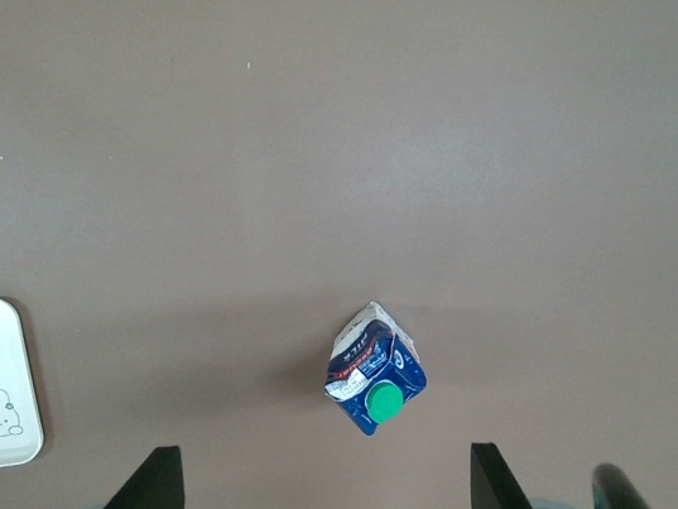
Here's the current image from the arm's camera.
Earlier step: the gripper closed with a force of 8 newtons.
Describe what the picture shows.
A small blue and white carton with a green cap lies on a plain greyish-brown surface, with part of a white rounded object at the left edge and dark gripper parts along the bottom.
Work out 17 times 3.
51
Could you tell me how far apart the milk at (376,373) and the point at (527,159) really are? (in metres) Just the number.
0.351
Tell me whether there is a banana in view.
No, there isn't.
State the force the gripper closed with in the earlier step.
The gripper closed with a force of 8 newtons.
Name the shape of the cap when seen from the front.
Round
